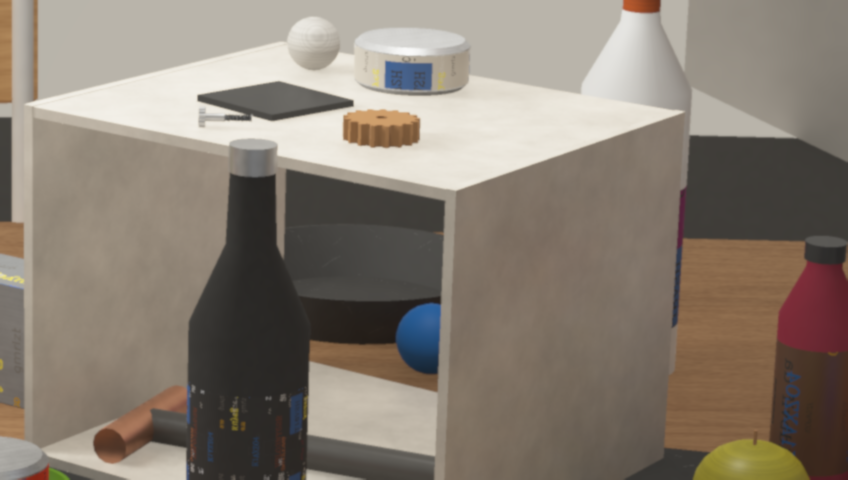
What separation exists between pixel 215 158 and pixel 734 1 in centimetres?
484.9

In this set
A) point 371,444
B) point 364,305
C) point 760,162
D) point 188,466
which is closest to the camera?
point 188,466

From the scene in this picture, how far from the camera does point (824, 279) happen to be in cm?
201.9

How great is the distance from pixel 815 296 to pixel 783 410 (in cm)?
8.8

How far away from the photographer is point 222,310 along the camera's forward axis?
1742 mm

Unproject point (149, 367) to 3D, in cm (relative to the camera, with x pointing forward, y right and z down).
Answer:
(215.2, -20.8, 9.6)

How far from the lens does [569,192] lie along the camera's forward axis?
75.70 inches

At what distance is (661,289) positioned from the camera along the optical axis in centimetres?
206.2

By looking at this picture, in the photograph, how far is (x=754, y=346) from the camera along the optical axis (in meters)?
2.391

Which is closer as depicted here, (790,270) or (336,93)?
(336,93)

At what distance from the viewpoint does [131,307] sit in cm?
212.1

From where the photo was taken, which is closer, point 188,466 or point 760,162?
point 188,466

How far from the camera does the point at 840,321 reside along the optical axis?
6.613 feet

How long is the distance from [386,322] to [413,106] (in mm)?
352

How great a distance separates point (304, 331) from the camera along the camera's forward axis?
5.770ft

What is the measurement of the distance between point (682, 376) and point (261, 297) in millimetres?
648

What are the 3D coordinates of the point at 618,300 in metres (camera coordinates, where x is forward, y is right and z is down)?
(2.010, 0.137, 0.043)
